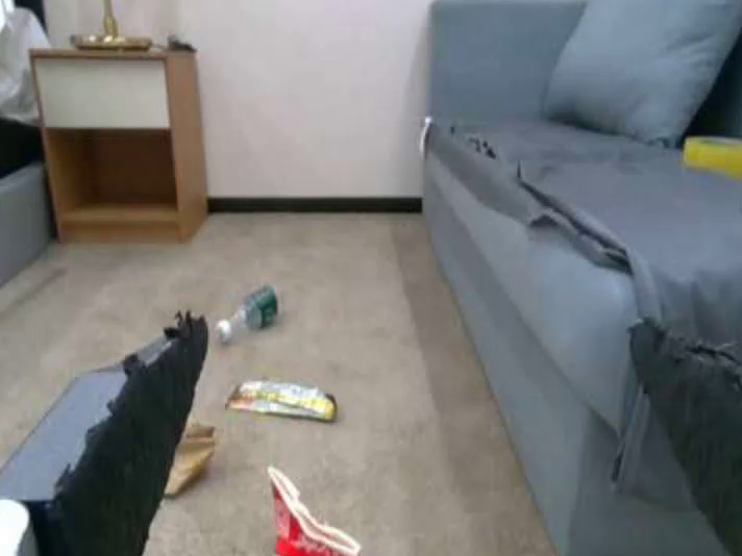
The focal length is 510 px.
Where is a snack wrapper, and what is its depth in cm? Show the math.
Position in the image: (282, 399)
Edges: (232, 392), (335, 406)
Size in the image = sqrt((335 - 232)^2 + (406 - 392)^2) = 104 px
Actual size: about 19.8 cm
Depth = focal length * actual size / size in the image = 510 * 19.8 / 104 = 97.1 cm
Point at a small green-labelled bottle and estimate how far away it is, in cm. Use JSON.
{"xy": [258, 310], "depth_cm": 115.1}
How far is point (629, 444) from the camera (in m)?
0.50
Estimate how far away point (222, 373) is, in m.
1.02
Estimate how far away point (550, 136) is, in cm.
119.7
